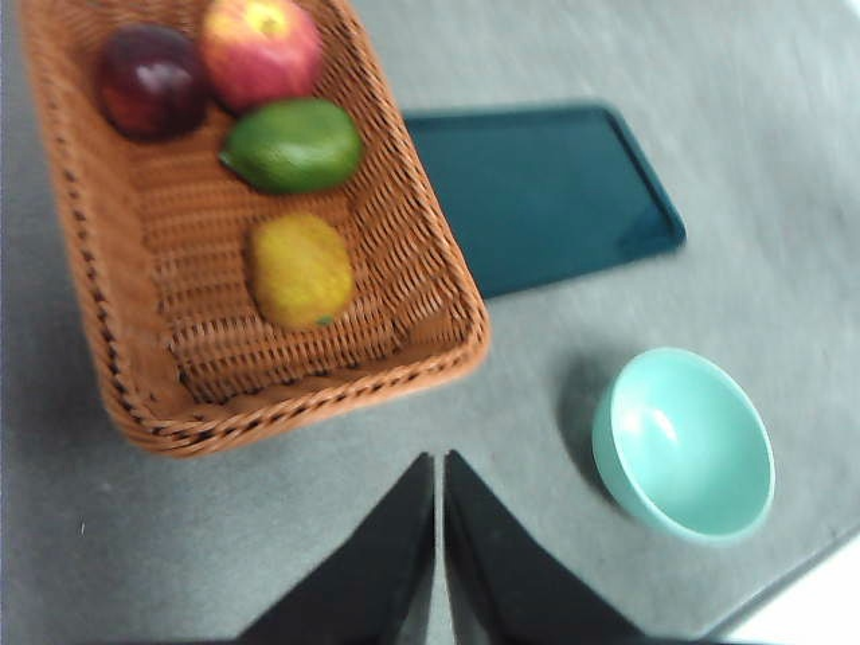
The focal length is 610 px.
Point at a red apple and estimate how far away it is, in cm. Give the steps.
Position in the image: (261, 53)
Opposite edges: (202, 56), (321, 56)
Size in the image = 321 - 202 = 119 px
Real size ≈ 7.1 cm
Distance from the camera = focal length * real size / size in the image = 610 * 7.1 / 119 = 36.4 cm
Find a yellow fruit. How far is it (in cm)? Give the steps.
Position in the image: (298, 269)
Opposite edges: (283, 215), (317, 328)
Size in the image = sqrt((317 - 283)^2 + (328 - 215)^2) = 118 px
Real size ≈ 6.7 cm
Distance from the camera = focal length * real size / size in the image = 610 * 6.7 / 118 = 34.6 cm
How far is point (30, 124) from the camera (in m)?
0.364
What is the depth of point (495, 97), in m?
0.525
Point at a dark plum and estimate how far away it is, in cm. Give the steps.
Position in the image: (151, 82)
Opposite edges: (96, 96), (205, 69)
Size in the image = sqrt((205 - 96)^2 + (96 - 69)^2) = 112 px
Real size ≈ 6.2 cm
Distance from the camera = focal length * real size / size in the image = 610 * 6.2 / 112 = 33.8 cm
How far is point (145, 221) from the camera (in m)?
0.355
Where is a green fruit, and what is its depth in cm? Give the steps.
Position in the image: (292, 145)
Opposite edges: (222, 149), (361, 143)
Size in the image = sqrt((361 - 222)^2 + (149 - 143)^2) = 139 px
Real size ≈ 8.3 cm
Distance from the camera = focal length * real size / size in the image = 610 * 8.3 / 139 = 36.4 cm
